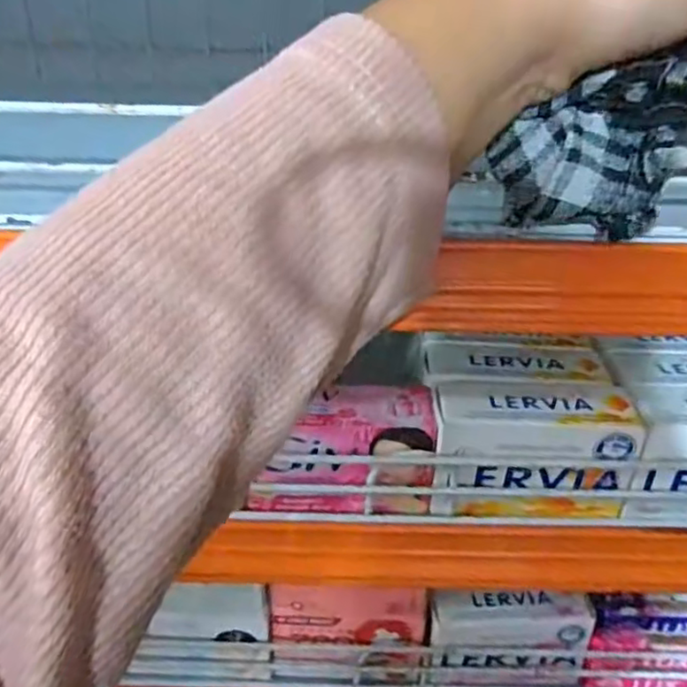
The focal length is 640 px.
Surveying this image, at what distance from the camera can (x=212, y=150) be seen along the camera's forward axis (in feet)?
0.512

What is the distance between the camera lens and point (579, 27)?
195 mm

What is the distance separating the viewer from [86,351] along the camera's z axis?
0.133 metres

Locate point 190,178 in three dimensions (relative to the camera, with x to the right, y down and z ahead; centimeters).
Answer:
(-3.6, -3.9, 15.1)

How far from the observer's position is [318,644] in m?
0.390

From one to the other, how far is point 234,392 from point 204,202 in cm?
4.5

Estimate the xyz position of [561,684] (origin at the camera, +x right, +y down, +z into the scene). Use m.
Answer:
(0.136, 0.212, 0.400)

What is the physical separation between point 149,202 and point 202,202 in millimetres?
12

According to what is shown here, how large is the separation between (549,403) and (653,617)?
0.560 ft

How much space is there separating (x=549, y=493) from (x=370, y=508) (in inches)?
3.47

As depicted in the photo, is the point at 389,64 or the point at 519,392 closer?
the point at 389,64

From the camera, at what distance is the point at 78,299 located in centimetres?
13.5

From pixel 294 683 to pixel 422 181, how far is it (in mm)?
351

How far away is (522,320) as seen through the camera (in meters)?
0.268

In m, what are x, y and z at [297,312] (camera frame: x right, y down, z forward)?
(-0.012, -0.008, 0.161)

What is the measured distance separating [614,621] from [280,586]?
0.645ft

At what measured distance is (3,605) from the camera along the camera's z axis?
130 mm

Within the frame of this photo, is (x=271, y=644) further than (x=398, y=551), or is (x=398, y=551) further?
(x=271, y=644)

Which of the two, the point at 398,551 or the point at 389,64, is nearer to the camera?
the point at 389,64

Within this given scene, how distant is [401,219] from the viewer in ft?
0.585

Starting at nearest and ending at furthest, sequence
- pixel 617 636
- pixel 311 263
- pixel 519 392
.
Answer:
pixel 311 263
pixel 519 392
pixel 617 636

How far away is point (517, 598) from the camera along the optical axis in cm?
38.8

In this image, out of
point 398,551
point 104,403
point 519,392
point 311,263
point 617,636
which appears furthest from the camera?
point 617,636
